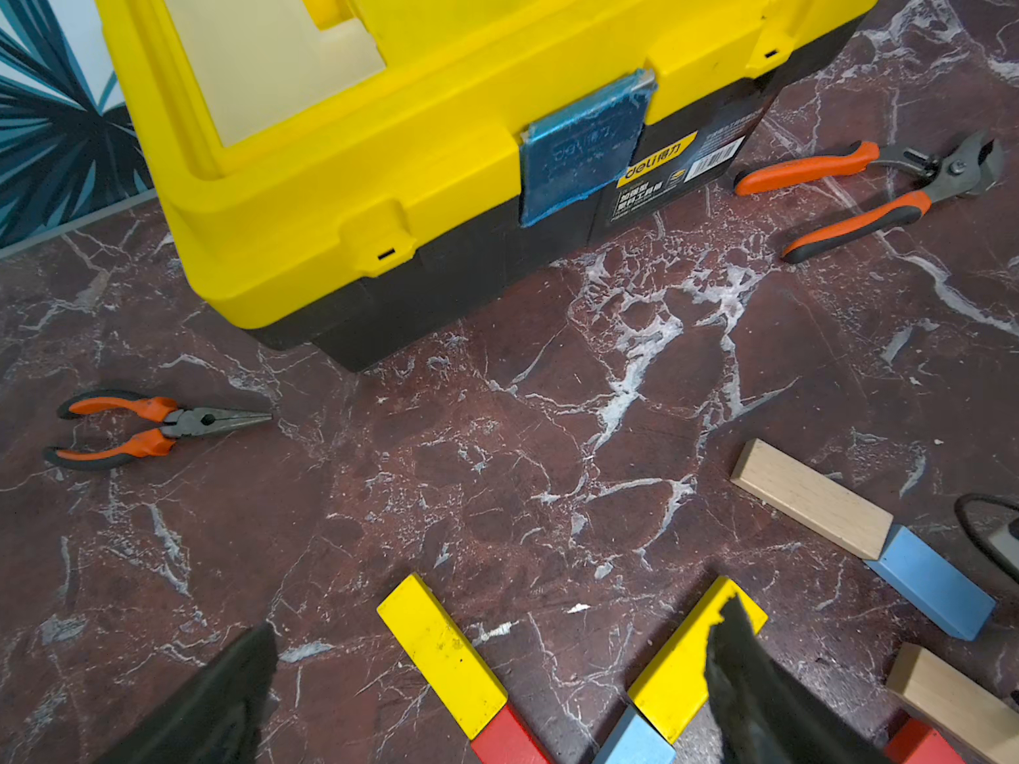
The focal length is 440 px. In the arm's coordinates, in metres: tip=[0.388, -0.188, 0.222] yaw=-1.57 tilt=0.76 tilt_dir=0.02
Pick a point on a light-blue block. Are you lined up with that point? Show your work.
Light-blue block: at (955, 603)
Where the gripper would land if lowered straight down: (494, 571)
Offset right in the image ~ 0.274 m
Offset up in the image ~ -0.016 m
Image right, in the arm's axes = (cos(yaw), sin(yaw)) = (cos(-1.57), sin(-1.57)) = (0.001, -1.000)
Image up, in the arm's axes = (-sin(yaw), cos(yaw)) = (1.000, 0.001)
Move = offset right * image right + offset up * image up = 0.274 * (0.001, -1.000) + (-0.016) * (1.000, 0.001) = (-0.016, -0.274) m
New position = tip + move = (0.388, -0.188) + (-0.016, -0.274) = (0.372, -0.462) m
Distance to move = sqrt((-0.016)**2 + (-0.274)**2) = 0.274 m
Lined up (within 0.02 m)? 0.274 >= 0.02, so no
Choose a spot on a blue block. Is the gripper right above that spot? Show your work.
Blue block: at (635, 757)
Where the gripper would land if lowered straight down: (494, 571)
Offset right in the image ~ 0.079 m
Offset up in the image ~ -0.092 m
Image right, in the arm's axes = (cos(yaw), sin(yaw)) = (cos(-1.57), sin(-1.57)) = (0.001, -1.000)
Image up, in the arm's axes = (-sin(yaw), cos(yaw)) = (1.000, 0.001)
Move = offset right * image right + offset up * image up = 0.079 * (0.001, -1.000) + (-0.092) * (1.000, 0.001) = (-0.092, -0.079) m
New position = tip + move = (0.388, -0.188) + (-0.092, -0.079) = (0.296, -0.267) m
Distance to move = sqrt((-0.092)**2 + (-0.079)**2) = 0.121 m
Lined up (within 0.02 m)? 0.121 >= 0.02, so no
